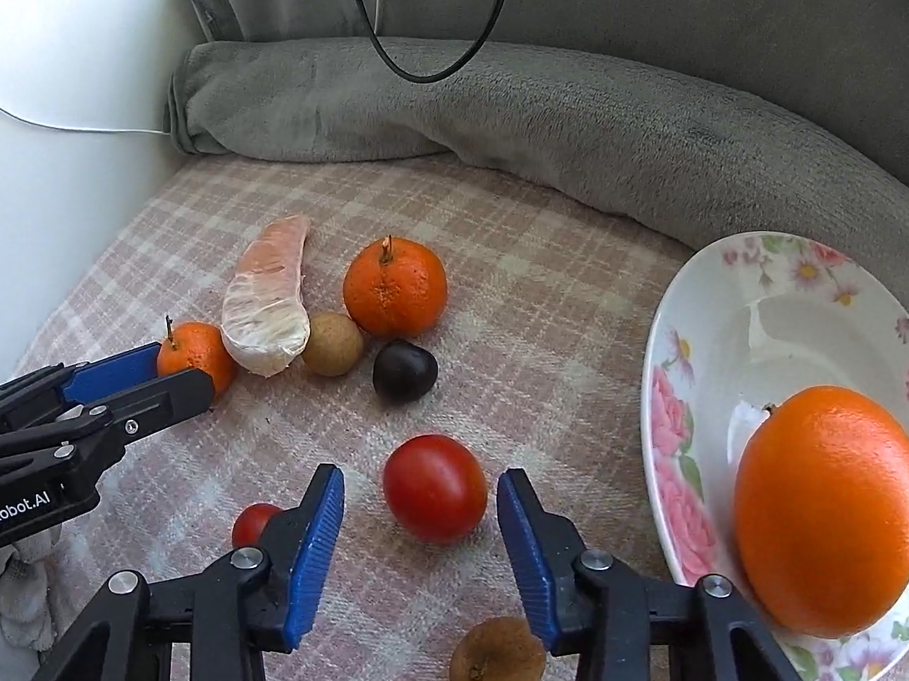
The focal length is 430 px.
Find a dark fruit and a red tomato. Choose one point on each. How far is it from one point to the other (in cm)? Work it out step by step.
Dark fruit: at (406, 368), depth ~ 14.9 cm
Red tomato: at (433, 484), depth ~ 11.6 cm
Gap in the image plane ~ 3.3 cm
Depth gap = 14.9 - 11.6 = 3.3 cm
Total distance = sqrt(gap in the image plane**2 + depth gap**2) = sqrt(3.3**2 + 3.3**2) = 4.7 cm
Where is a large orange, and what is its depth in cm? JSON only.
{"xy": [395, 284], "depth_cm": 15.1}
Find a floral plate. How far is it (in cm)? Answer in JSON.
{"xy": [763, 319], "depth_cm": 12.9}
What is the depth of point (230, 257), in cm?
22.5
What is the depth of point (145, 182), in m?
0.307
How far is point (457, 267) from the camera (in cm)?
18.9
